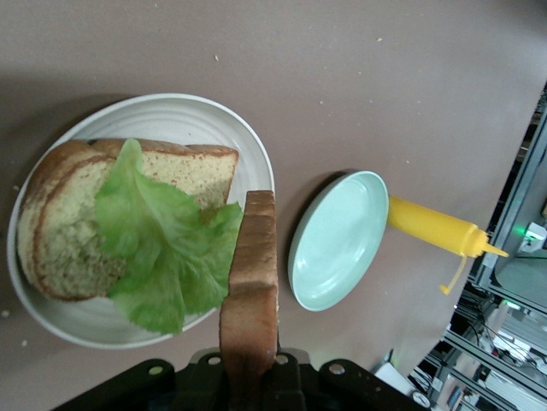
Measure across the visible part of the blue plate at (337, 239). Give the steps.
Real span ≈ 19.8 cm
Edges: (303, 306), (370, 172)
Span in pixels = √((370 − 303)² + (306 − 172)²) = 150 px
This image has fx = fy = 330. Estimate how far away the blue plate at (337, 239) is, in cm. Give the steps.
Distance from the camera = focal length × real span ÷ span in pixels = 330 × 19.8 ÷ 150 = 43.6 cm
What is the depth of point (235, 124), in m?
0.270
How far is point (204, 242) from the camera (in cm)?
23.9
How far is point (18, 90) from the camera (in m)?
0.184
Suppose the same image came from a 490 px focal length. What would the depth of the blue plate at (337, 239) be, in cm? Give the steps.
Distance from the camera = focal length × real span ÷ span in pixels = 490 × 19.8 ÷ 150 = 64.7 cm
